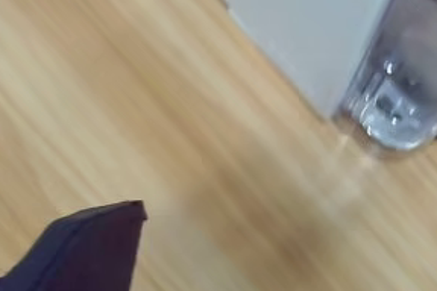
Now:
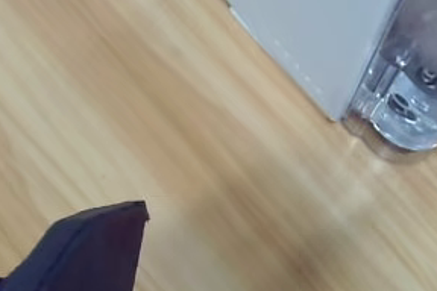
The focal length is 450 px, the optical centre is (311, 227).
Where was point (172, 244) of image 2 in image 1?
[174, 235]
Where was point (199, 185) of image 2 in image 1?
[199, 180]
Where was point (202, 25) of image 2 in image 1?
[202, 25]
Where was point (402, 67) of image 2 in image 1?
[389, 73]
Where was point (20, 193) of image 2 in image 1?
[33, 187]
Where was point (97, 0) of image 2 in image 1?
[102, 1]
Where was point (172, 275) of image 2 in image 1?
[174, 263]
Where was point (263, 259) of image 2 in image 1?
[258, 250]
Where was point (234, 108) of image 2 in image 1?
[232, 106]
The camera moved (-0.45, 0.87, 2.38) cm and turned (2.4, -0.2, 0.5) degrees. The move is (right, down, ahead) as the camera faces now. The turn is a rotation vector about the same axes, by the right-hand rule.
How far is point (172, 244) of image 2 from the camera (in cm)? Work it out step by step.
Match in image 1: (174, 235)
Lens distortion: small
Corrected for the turn = (174, 235) rotated by (-2.4, 0.2, -0.5) degrees = (176, 255)
Parallax in y = 255 - 244 = 11 px
Pixels from centre = 255 - 227 = 28 px
Depth = (focal length × move down - pixels from centre × move ahead) / parallax = (450 × 0.87 - 28 × 2.38) / 11 = (391.5 - 66.64) / 11 = 324.86 / 11 = 29.5 cm
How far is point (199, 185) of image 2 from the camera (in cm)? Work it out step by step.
Match in image 1: (199, 180)
Lens distortion: small
Corrected for the turn = (199, 180) rotated by (-2.4, 0.2, -0.5) degrees = (201, 200)
Parallax in y = 200 - 185 = 15 px
Pixels from centre = 200 - 227 = -27 px
Depth = (focal length × move down - pixels from centre × move ahead) / parallax = (450 × 0.87 - (-27) × 2.38) / 15 = (391.5 - (-64.26)) / 15 = 455.76 / 15 = 30.4 cm
